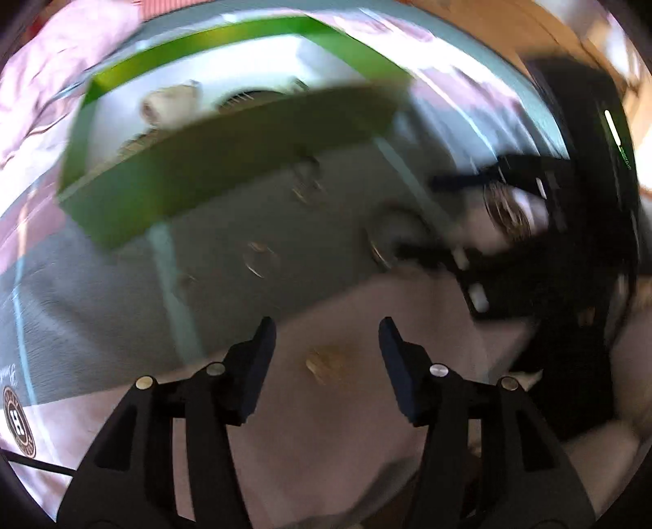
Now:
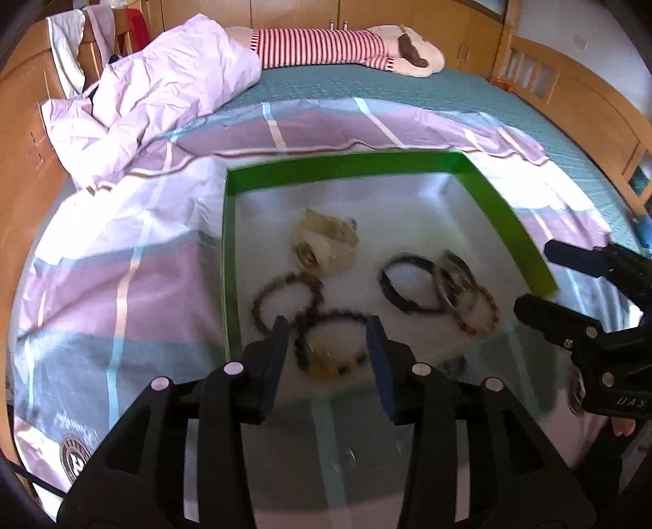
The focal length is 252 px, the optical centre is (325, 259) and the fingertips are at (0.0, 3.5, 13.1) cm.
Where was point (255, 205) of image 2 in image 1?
[116, 98]
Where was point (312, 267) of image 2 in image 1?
[155, 121]
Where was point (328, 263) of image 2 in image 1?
[168, 115]
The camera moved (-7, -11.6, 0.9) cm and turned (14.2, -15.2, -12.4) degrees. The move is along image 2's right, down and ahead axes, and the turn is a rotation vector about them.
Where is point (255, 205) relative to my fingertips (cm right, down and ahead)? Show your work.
In image 1: (116, 98)
Lens distortion: too large to triangulate
Depth ≈ 25.9 cm
Right of the camera ≈ -7.6 cm
Down from the camera ≈ -5.8 cm
Offset = (right, down, depth) - fingertips = (-7.6, -5.8, 25.9) - (0.0, 3.5, 13.1) = (-7.6, -9.3, 12.8) cm
Would closing now pinch that exact spot? no
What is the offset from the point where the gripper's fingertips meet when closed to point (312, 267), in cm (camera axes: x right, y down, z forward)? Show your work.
In image 1: (155, 121)
Lens distortion: too large to triangulate
Depth ≈ 22.8 cm
Right of the camera = (x - centre x) * depth / focal length = (312 - 325) * 22.8 / 252 = -1.2 cm
Down from the camera = (y - centre y) * depth / focal length = (267 - 259) * 22.8 / 252 = 0.7 cm
Offset = (right, down, depth) - fingertips = (-1.2, 0.7, 22.8) - (0.0, 3.5, 13.1) = (-1.2, -2.8, 9.7) cm
Would closing now pinch that exact spot? no
